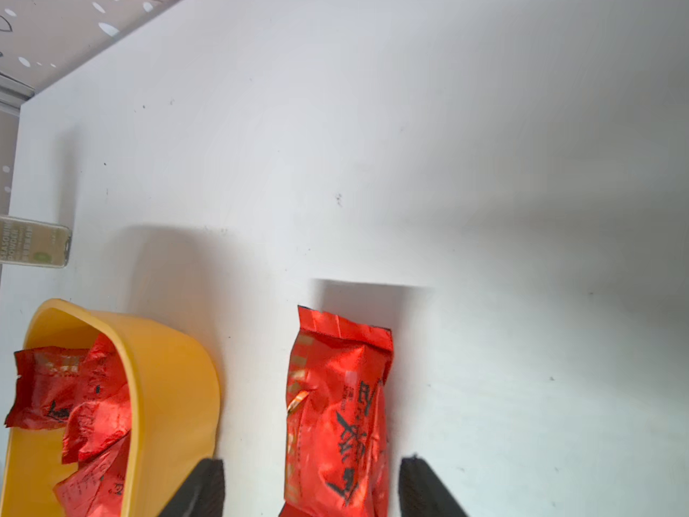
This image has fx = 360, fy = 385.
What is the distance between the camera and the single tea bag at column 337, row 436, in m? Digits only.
0.162
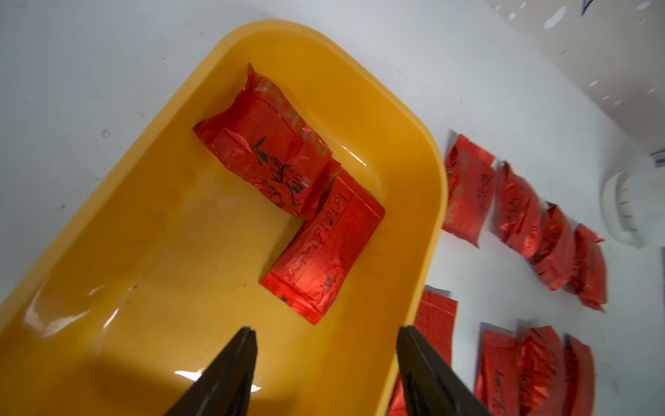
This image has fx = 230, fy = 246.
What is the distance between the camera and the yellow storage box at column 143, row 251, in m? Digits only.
0.142
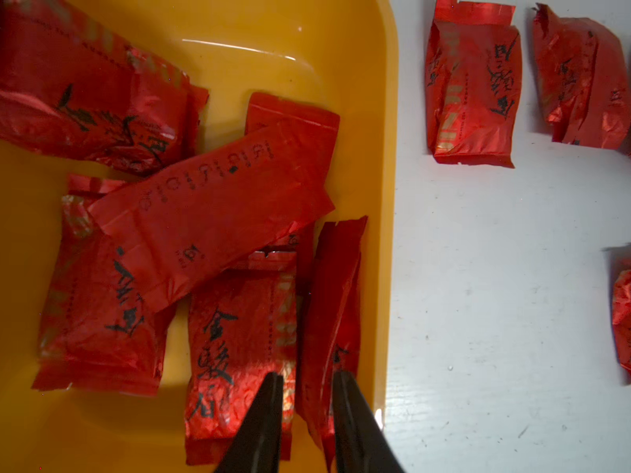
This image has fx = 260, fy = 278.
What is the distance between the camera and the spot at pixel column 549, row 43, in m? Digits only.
0.183
